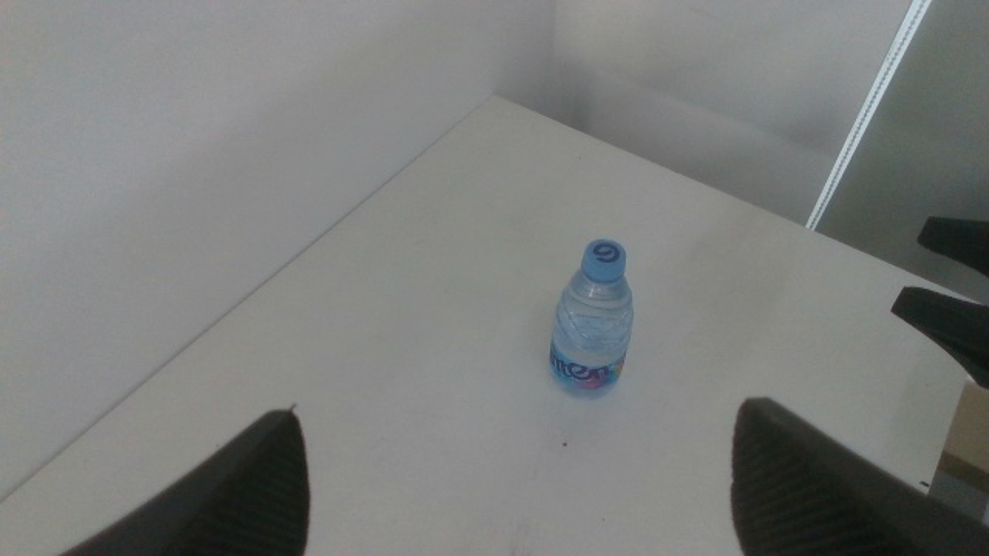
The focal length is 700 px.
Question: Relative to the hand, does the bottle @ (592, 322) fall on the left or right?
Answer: right

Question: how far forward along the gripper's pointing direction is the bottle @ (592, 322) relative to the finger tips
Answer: 389mm

